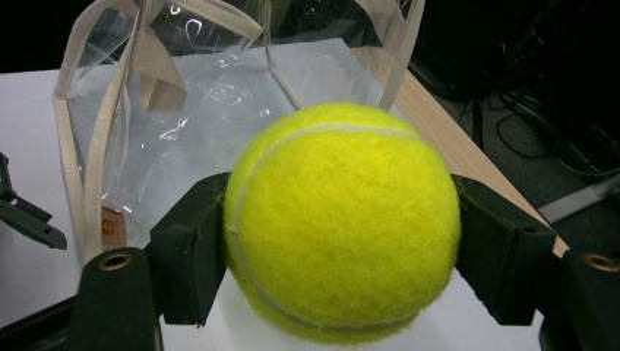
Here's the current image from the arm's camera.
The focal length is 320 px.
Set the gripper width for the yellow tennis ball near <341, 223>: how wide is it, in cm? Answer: 6.0 centimetres
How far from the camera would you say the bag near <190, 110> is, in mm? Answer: 357 millimetres
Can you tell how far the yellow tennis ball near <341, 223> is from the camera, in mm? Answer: 70 millimetres
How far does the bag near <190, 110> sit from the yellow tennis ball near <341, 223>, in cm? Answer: 33.0 centimetres
